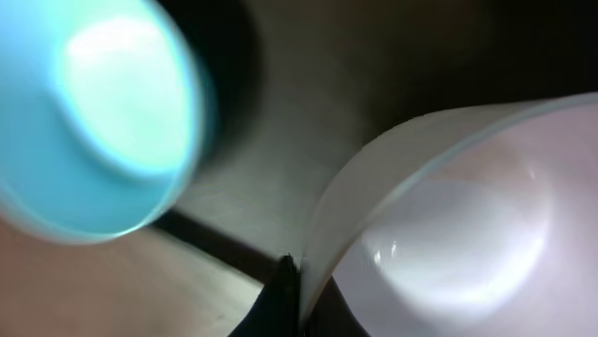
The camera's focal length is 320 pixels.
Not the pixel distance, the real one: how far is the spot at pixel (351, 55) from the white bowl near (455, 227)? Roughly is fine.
~4 in
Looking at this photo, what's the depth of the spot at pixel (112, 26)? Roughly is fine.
Depth: 6 in.
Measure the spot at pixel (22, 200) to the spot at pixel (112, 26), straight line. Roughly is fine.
About 4 in, straight-line.
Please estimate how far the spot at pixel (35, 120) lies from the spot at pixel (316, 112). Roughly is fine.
Estimated: 6 in.
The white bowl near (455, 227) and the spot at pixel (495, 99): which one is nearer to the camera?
The white bowl near (455, 227), it seems.
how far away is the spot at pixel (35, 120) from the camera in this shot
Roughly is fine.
Maybe 7 in.
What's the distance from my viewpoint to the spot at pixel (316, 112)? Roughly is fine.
About 7 in.
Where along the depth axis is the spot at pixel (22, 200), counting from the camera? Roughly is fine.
The camera is 6 in from the spot at pixel (22, 200).
